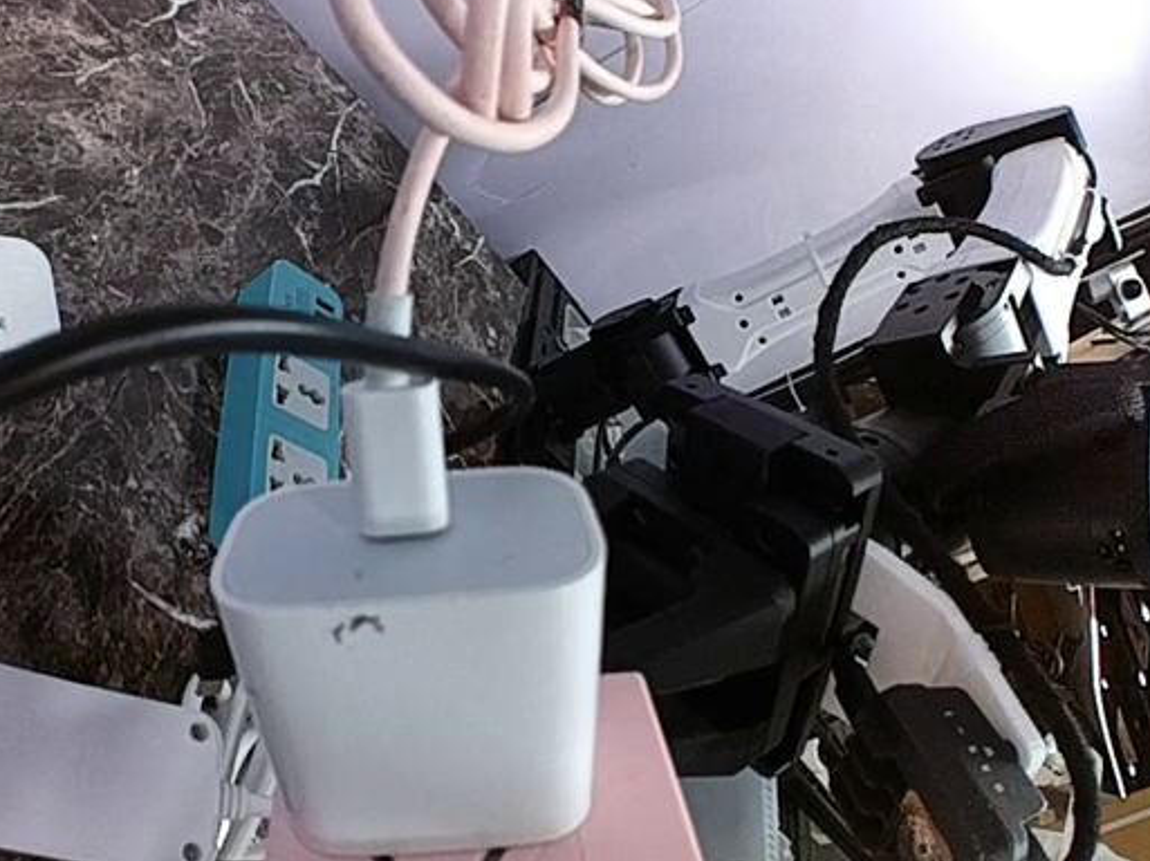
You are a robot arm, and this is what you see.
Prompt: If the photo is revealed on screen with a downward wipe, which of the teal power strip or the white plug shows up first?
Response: The teal power strip.

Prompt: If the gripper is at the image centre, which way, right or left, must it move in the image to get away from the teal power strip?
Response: Right.

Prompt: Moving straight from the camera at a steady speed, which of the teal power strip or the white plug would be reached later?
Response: The teal power strip.

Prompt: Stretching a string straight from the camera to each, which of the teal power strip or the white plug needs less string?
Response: The white plug.

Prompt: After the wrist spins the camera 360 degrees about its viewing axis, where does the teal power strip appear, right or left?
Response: Left.

